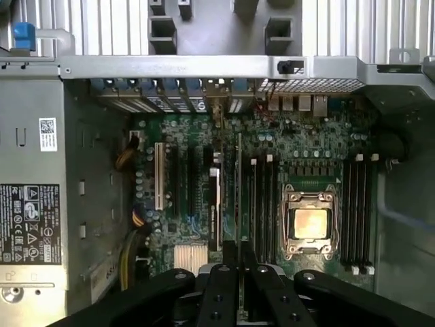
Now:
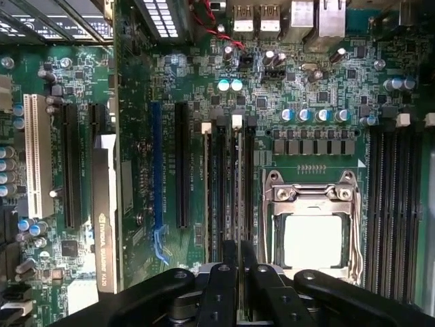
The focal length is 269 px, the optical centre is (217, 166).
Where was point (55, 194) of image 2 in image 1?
[169, 196]
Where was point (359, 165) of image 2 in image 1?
[337, 181]
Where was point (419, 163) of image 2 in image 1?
[371, 180]
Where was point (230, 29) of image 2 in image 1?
[266, 108]
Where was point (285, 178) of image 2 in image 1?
[295, 188]
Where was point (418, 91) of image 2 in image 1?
[370, 140]
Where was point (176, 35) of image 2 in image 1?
[238, 110]
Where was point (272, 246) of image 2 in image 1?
[288, 226]
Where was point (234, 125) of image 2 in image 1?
[268, 160]
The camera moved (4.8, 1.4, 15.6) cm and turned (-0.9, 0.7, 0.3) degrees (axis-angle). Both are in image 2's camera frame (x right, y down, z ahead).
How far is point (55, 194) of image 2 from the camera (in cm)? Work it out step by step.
In image 1: (169, 196)
Lens distortion: small
With the camera's turn undone = (169, 196) rotated by (0.9, -0.7, -0.3) degrees = (166, 192)
Disparity in x = 166 − 55 = 111 px
Pixels from centre = 166 − 217 = -51 px
Depth = (focal length × move right − pixels from centre × move ahead) / disparity = (269 × 4.8 − (-51) × 15.6) / 111 = (1291.2 − (-795.6)) / 111 = 2086.8 / 111 = 18.8 cm
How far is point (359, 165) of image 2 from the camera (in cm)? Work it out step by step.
In image 1: (337, 181)
Lens distortion: small
With the camera's turn undone = (337, 181) rotated by (0.9, -0.7, -0.3) degrees = (333, 176)
Disparity in x = 333 − 359 = -26 px
Pixels from centre = 333 − 217 = 116 px
Depth = (focal length × move right − pixels from centre × move ahead) / disparity = (269 × 4.8 − 116 × 15.6) / (-26) = (1291.2 − 1809.6) / (-26) = -518.4 / (-26) = 19.9 cm
